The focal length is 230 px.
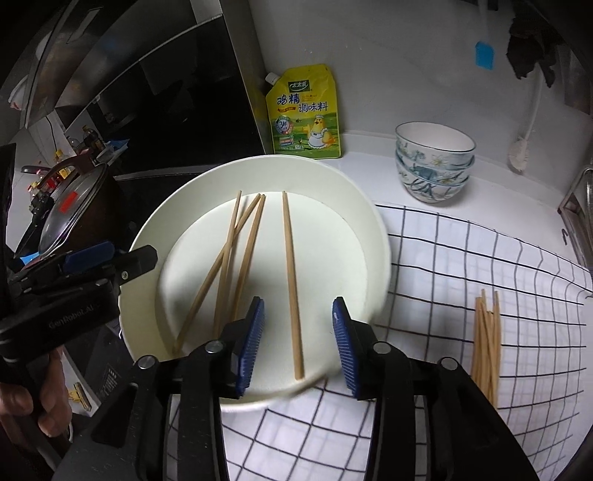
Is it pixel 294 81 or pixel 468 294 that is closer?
pixel 468 294

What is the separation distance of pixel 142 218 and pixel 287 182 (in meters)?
0.268

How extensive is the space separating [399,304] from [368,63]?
0.350 metres

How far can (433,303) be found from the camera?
0.218m

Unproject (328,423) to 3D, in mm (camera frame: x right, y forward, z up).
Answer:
(28, 170, -162)

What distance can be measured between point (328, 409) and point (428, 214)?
0.255 m

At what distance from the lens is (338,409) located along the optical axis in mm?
176

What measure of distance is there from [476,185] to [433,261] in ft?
0.718

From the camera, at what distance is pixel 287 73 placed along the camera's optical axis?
299 millimetres

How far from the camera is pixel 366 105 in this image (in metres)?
0.313

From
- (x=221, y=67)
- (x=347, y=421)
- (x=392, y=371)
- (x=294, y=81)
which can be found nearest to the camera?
(x=392, y=371)

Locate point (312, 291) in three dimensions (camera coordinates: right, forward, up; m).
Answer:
(0.015, 0.227, -0.040)

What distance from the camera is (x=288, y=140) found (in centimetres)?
37.7

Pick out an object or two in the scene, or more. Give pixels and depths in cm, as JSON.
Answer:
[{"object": "checked cloth", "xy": [463, 259], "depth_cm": 23.5}, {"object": "stacked bowls", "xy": [433, 162], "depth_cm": 22.3}]

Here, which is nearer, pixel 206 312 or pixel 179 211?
pixel 206 312

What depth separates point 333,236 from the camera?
260mm

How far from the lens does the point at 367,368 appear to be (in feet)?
0.224

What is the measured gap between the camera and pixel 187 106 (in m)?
0.315
